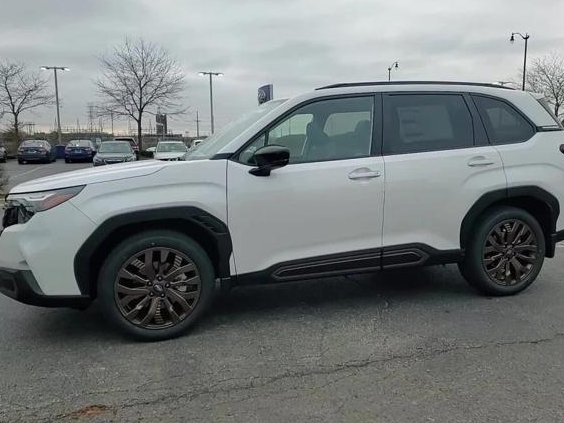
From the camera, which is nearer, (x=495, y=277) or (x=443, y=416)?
(x=443, y=416)

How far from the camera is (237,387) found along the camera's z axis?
119 inches

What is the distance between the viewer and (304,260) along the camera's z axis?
3.86 metres

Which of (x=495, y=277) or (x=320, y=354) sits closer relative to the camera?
(x=320, y=354)

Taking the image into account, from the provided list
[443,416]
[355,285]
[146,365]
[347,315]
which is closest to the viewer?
[443,416]

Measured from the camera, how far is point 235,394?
2938 millimetres

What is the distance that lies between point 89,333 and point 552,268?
4.84 metres

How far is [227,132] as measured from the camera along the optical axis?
4.29m

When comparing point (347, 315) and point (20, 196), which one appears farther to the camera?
point (347, 315)

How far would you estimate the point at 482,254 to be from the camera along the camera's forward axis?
14.5ft

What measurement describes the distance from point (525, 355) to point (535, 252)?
4.75 ft

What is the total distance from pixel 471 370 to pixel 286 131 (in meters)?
2.13

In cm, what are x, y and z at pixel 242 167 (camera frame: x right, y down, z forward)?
(-29, -33, 371)

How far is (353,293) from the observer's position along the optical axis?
475cm

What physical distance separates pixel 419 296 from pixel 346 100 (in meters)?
1.93

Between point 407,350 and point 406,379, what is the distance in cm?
42

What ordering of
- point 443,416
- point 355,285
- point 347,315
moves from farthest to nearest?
point 355,285, point 347,315, point 443,416

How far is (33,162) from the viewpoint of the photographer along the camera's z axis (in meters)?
31.3

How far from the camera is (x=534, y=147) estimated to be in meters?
4.51

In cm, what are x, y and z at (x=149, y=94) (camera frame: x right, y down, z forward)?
(-957, -846, 3620)

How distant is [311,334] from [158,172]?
1642mm

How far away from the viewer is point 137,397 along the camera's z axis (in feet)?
9.56

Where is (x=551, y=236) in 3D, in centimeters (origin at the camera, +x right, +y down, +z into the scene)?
(248, 23, 464)
